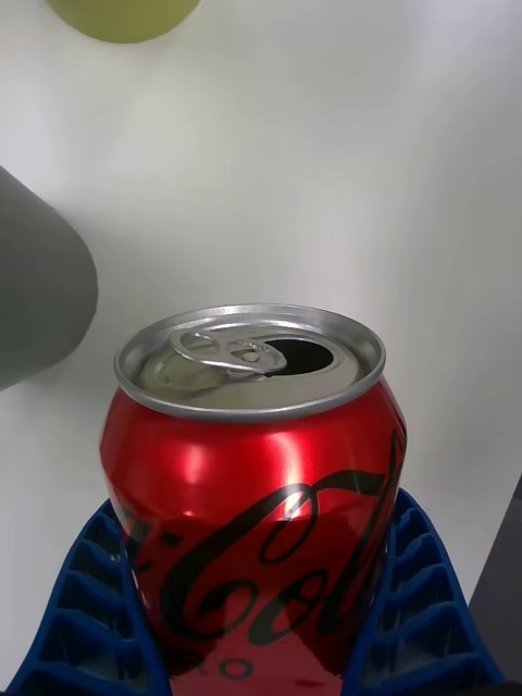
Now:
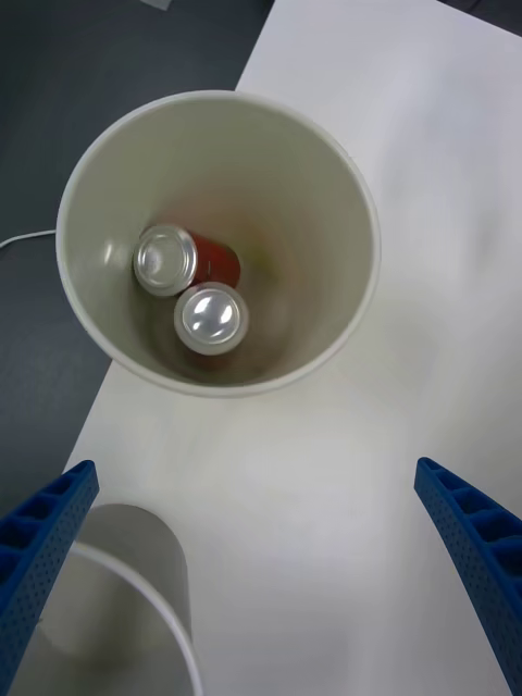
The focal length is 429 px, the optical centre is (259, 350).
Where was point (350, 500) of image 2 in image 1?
[294, 198]
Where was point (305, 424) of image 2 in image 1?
[235, 101]
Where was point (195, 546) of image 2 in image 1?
[101, 250]
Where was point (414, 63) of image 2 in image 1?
out of view
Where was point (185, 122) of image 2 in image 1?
out of view
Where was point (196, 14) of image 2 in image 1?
out of view
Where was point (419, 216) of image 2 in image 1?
out of view
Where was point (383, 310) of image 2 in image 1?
out of view
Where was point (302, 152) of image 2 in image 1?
out of view
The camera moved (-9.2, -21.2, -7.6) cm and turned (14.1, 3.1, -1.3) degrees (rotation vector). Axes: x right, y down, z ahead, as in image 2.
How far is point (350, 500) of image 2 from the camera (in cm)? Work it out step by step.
In image 1: (294, 198)
Lens distortion: small
Without the rotation = (294, 198) rotated by (-14.1, -3.1, 1.3) degrees = (271, 310)
Parallax in y = 310 - 500 = -190 px
Pixels from centre = 310 - 350 = -40 px
Depth = (focal length × move down - pixels from centre × move ahead) / parallax = (429 × (-21.2) - (-40) × (-7.6)) / (-190) = (-9094.8 - 304) / (-190) = -9398.8 / (-190) = 49.5 cm
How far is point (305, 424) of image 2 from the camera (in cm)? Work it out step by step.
In image 1: (235, 101)
Lens distortion: small
Without the rotation = (235, 101) rotated by (-14.1, -3.1, 1.3) degrees = (219, 225)
Parallax in y = 225 - 424 = -199 px
Pixels from centre = 225 - 350 = -125 px
Depth = (focal length × move down - pixels from centre × move ahead) / parallax = (429 × (-21.2) - (-125) × (-7.6)) / (-199) = (-9094.8 - 950) / (-199) = -10044.8 / (-199) = 50.5 cm
